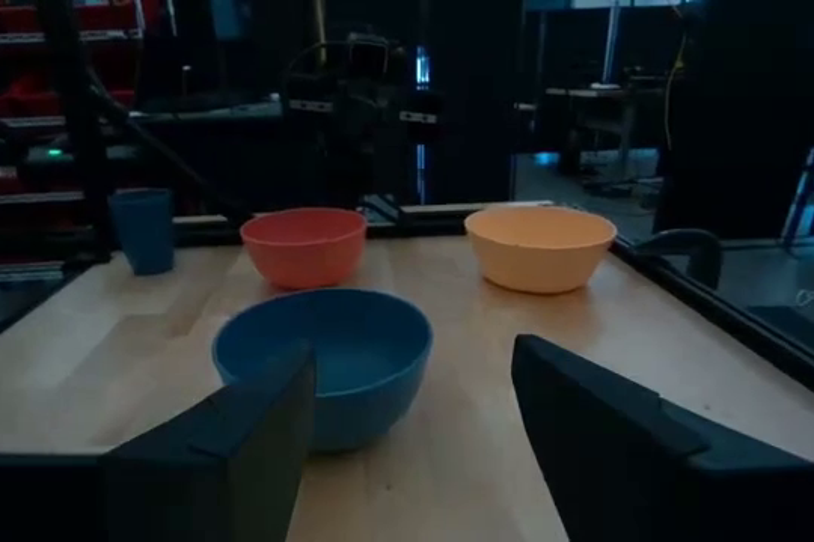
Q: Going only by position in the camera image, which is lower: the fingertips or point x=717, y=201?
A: The fingertips.
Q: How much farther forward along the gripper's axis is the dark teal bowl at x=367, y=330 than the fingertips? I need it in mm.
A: 258 millimetres.
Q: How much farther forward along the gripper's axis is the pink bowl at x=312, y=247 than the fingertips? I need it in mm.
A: 413 millimetres.
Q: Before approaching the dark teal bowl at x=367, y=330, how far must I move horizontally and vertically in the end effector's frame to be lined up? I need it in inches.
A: Left by 0.4 inches, down by 5.0 inches.
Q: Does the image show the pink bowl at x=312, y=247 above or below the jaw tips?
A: Above.
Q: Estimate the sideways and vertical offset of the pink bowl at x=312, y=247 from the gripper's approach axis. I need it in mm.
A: Left by 69 millimetres, down by 105 millimetres.
